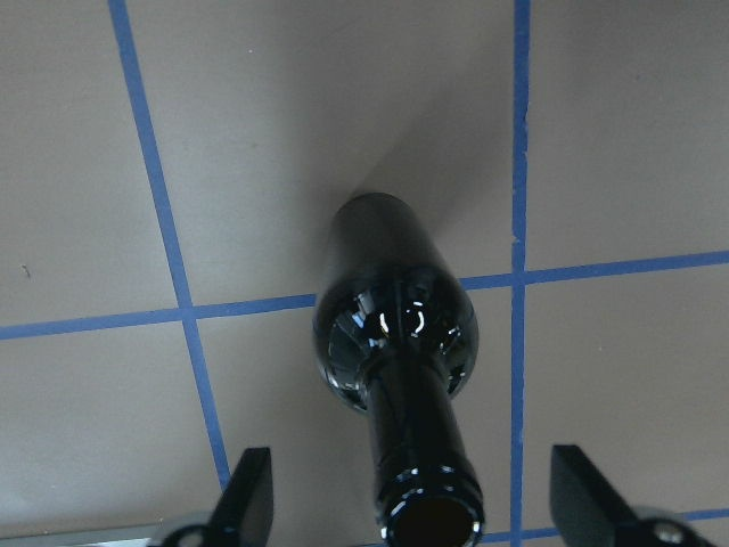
Q1. checking depth order, pixel (390, 23) or pixel (582, 429) nearer the camera?
[A] pixel (582, 429)
[B] pixel (390, 23)
A1. B

Q2. Depth of pixel (588, 228) from the viewer?
[A] 79.2 cm
[B] 37.2 cm
[C] 360.0 cm
[D] 168.9 cm
A2. B

Q3. Give me the range from the camera to pixel (328, 340).
[A] 21.2 cm
[B] 10.6 cm
A3. A

